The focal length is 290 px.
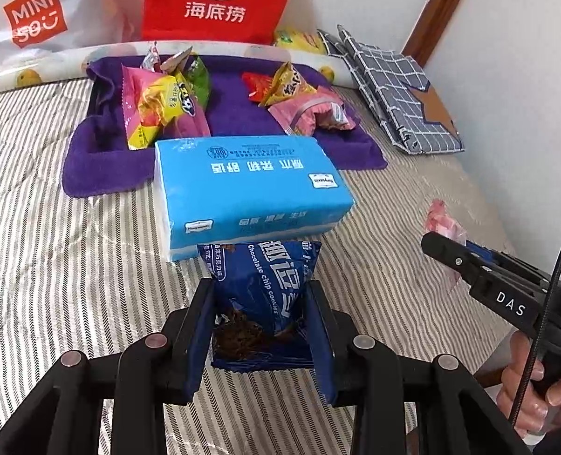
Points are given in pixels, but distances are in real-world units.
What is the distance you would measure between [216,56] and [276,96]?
0.121 metres

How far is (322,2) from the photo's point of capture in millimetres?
482

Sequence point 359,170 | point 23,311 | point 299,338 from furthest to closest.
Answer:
point 359,170 > point 23,311 > point 299,338

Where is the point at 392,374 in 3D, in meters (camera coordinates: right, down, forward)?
(0.029, 0.038, 0.063)

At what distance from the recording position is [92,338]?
161 mm

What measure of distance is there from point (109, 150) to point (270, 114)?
0.209 meters

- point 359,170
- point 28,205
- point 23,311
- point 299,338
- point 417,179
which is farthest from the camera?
point 417,179

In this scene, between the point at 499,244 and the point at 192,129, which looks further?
the point at 499,244

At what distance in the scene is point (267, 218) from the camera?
0.688 ft

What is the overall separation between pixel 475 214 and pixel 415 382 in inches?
18.98

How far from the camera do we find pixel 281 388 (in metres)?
0.190

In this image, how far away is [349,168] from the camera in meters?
0.355

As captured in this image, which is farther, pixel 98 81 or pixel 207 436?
pixel 98 81

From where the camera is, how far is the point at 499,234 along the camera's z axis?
0.431 metres

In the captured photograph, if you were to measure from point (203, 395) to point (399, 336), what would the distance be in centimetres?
18.3

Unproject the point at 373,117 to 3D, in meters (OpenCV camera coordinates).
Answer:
(0.174, -0.199, 0.478)

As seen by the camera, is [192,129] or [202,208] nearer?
[202,208]

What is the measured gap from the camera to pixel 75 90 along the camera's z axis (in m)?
0.285

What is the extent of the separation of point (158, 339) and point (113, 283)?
147mm

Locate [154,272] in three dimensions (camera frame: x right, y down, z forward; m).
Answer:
(-0.098, 0.036, 0.206)

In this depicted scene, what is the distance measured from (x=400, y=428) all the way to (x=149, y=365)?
0.063 metres

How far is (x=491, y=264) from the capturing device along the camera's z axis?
0.491ft

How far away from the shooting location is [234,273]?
111 mm
